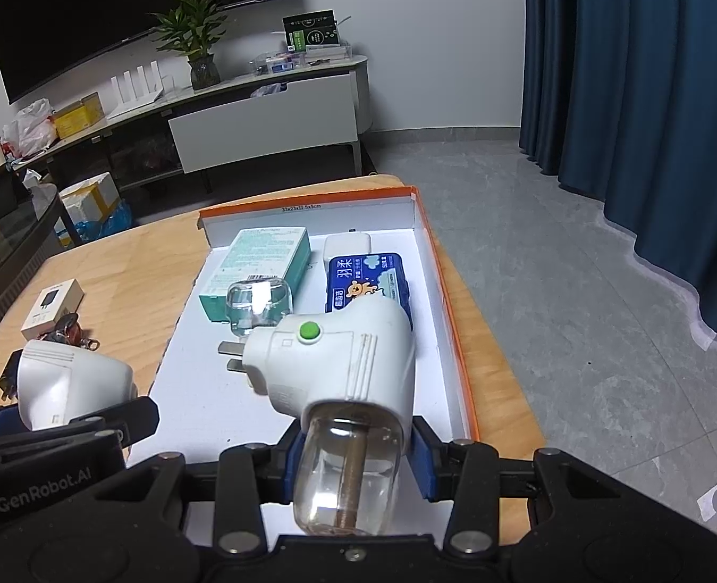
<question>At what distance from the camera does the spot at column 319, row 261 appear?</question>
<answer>37.7 centimetres</answer>
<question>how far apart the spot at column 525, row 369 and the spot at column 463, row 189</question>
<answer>80.6 centimetres</answer>
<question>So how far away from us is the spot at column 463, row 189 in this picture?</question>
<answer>134.6 centimetres</answer>
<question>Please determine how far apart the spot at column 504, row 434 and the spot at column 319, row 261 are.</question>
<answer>23.1 centimetres</answer>
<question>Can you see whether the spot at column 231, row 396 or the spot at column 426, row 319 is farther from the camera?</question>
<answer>the spot at column 426, row 319</answer>
